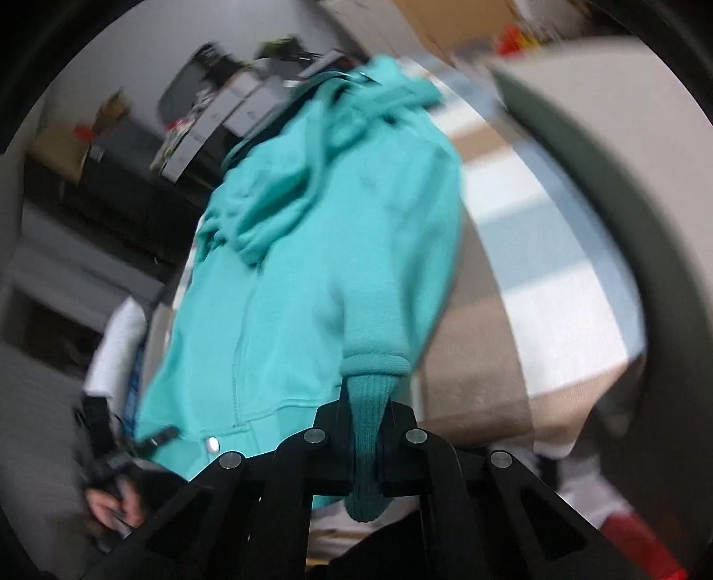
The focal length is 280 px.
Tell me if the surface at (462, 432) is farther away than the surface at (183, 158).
no

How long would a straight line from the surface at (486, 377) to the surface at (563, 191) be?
5.6 in

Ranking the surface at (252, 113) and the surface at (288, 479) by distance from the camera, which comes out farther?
the surface at (252, 113)

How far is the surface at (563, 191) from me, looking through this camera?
5.7 in

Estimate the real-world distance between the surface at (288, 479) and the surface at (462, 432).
4.2 in

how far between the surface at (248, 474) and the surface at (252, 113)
72.8 in

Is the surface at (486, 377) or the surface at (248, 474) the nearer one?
the surface at (248, 474)

